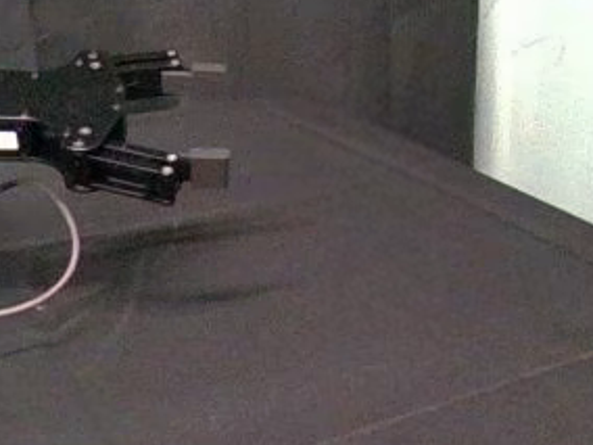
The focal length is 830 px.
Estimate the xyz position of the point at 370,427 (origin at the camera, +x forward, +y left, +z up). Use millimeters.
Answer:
(346, -32, -88)

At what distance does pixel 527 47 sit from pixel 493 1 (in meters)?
0.07

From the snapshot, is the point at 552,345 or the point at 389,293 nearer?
the point at 552,345

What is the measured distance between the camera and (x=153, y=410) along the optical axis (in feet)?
1.19

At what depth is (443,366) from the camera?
0.39 metres

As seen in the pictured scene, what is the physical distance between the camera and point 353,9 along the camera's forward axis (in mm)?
940

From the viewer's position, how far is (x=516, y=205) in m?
0.59

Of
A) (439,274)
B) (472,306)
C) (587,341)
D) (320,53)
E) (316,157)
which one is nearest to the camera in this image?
(587,341)

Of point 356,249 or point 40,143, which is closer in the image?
point 40,143

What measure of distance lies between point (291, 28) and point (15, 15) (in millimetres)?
285

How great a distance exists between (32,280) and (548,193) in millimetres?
723

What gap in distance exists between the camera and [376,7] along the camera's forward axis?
954 mm

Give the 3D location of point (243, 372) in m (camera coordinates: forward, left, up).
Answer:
(0.390, 0.025, -0.072)

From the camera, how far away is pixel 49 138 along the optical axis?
39.3 centimetres

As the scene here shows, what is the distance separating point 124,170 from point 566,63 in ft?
2.34

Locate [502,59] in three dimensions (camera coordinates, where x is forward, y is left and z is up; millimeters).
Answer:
(1066, -263, 206)

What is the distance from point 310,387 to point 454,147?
2.458 ft

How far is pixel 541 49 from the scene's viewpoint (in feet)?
3.27

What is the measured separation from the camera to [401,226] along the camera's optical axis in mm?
563

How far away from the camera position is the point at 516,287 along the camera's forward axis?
0.47 metres

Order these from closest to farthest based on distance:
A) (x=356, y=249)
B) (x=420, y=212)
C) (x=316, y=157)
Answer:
(x=356, y=249) < (x=420, y=212) < (x=316, y=157)

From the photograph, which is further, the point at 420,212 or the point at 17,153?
the point at 420,212

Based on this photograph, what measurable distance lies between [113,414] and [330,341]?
11.6cm
